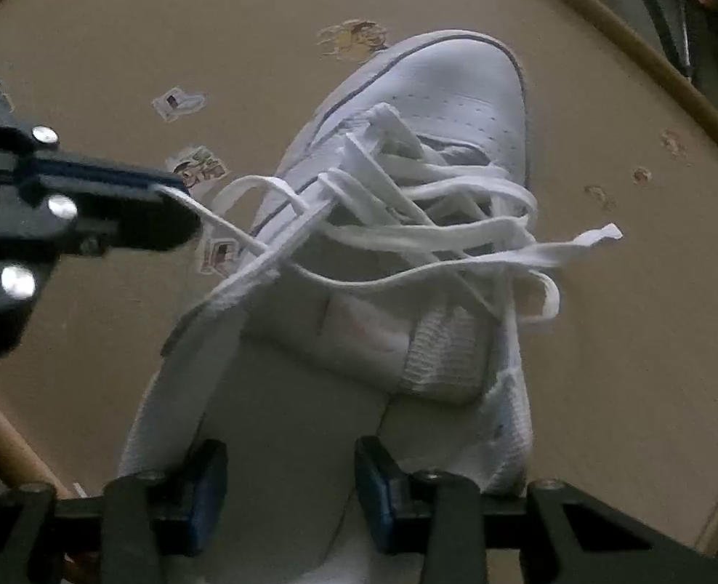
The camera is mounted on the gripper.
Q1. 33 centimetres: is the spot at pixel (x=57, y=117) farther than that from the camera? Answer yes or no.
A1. no

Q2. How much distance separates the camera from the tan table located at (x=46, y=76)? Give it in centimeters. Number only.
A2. 21.1

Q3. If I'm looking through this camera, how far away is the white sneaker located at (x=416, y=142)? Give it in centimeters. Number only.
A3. 13.9

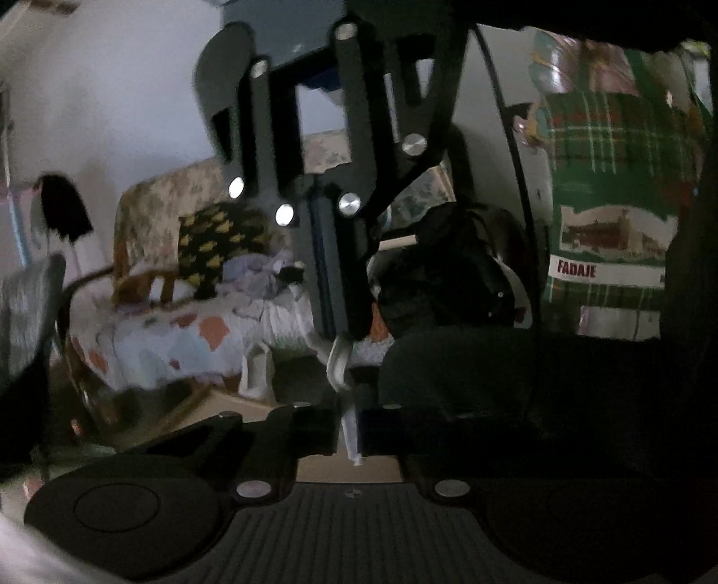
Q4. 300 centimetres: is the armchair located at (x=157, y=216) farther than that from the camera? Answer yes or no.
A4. no

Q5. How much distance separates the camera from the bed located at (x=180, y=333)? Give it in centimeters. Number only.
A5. 85.6

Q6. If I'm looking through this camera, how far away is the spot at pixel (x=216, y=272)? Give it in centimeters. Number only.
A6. 115.0

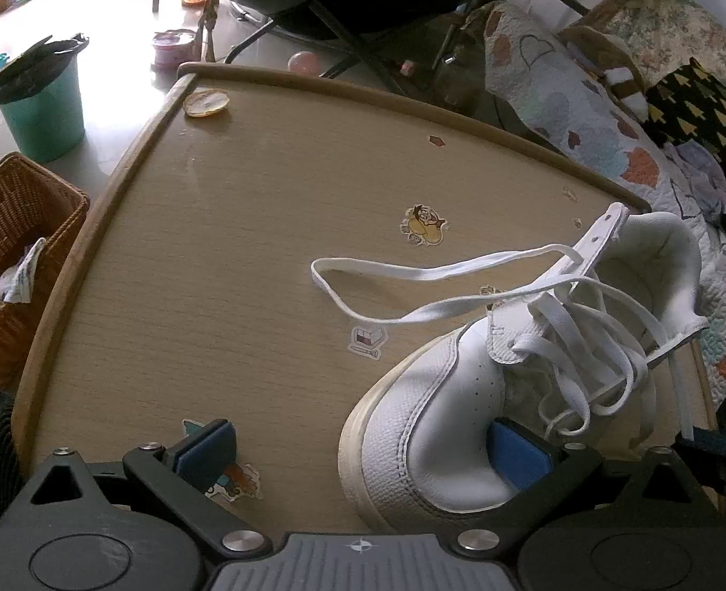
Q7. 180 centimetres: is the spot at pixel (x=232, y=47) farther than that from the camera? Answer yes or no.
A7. no

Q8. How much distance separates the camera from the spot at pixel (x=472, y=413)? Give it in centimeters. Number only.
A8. 13.1

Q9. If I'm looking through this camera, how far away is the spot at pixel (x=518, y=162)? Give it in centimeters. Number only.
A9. 32.2

